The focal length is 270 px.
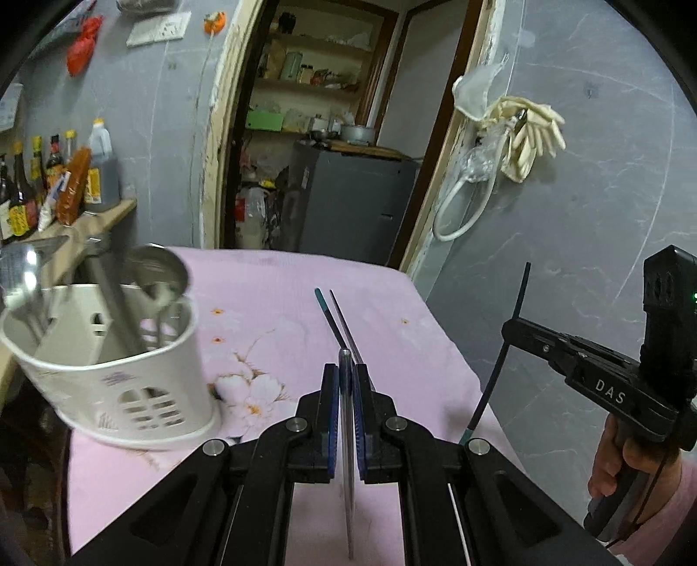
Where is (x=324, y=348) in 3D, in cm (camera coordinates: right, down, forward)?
(-2.4, 5.3, 31.4)

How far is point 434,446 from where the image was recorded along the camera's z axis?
0.069 metres

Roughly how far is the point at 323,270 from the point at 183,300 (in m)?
0.311

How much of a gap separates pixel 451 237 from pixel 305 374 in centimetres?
70.7

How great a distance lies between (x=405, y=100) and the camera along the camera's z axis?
3.938 ft

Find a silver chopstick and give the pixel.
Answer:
(347,457)

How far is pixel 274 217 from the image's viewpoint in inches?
63.59

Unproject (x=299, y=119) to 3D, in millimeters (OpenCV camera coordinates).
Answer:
(-321, -1288, 1547)

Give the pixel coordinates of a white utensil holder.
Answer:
(118,383)

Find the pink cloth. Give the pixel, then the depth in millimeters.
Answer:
(392, 348), 342 millimeters

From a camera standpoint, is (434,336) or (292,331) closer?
(292,331)

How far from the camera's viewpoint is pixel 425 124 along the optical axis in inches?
41.38

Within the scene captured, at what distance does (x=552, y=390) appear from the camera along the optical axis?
515 mm

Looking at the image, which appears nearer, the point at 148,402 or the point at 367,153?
the point at 148,402

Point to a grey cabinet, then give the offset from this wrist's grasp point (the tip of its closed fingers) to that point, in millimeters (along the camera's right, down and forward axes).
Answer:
(349,205), offset (19, -462, 989)

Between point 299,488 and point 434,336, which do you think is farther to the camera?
point 434,336

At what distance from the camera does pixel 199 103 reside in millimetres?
449

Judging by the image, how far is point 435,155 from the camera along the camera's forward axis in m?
0.773

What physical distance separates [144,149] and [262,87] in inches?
55.52

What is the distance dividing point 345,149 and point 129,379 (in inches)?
44.22

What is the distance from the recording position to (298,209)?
119.5 centimetres

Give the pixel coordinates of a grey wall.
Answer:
(588,196)
